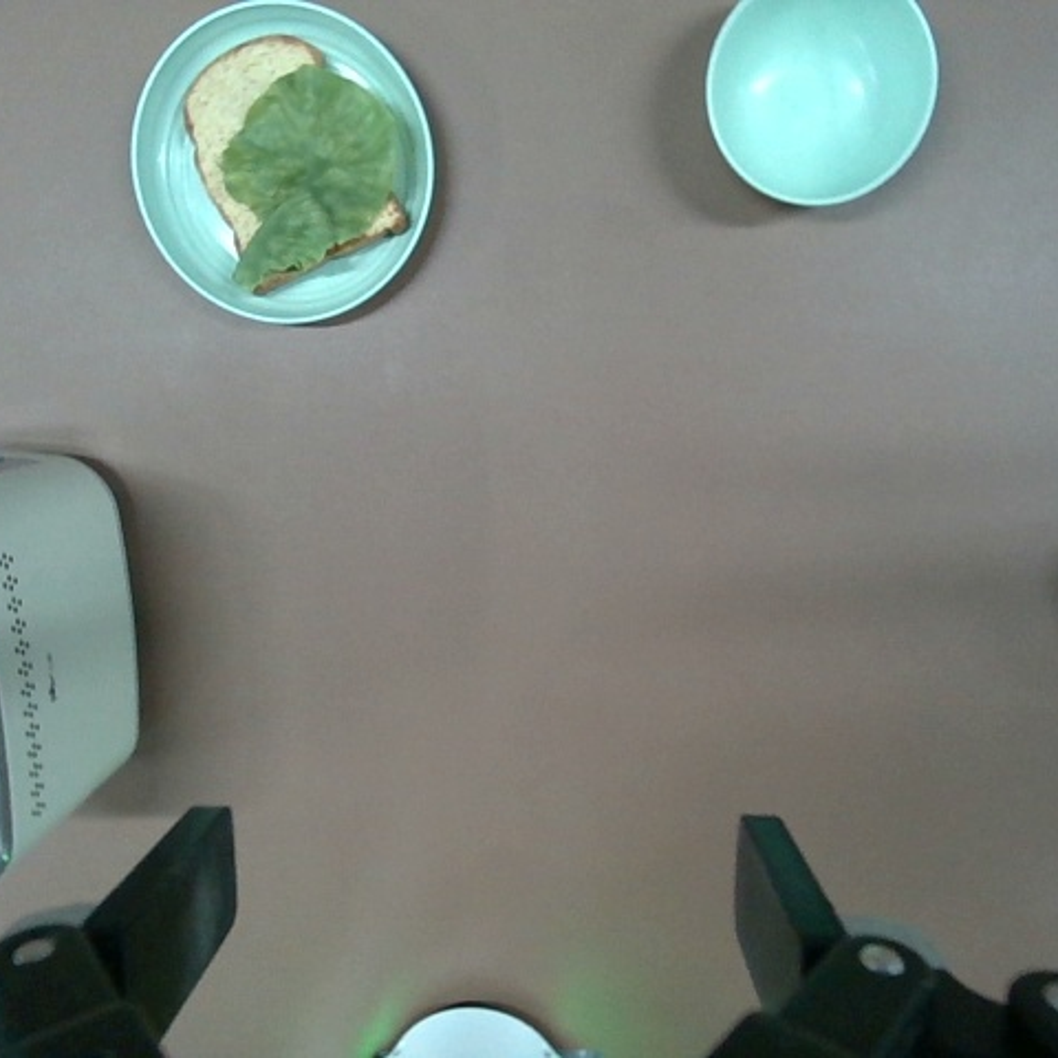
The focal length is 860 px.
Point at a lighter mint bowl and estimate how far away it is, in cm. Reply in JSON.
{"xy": [821, 87], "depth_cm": 54.2}
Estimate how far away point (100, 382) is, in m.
0.610
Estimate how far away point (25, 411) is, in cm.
61.6
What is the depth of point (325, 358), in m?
0.600
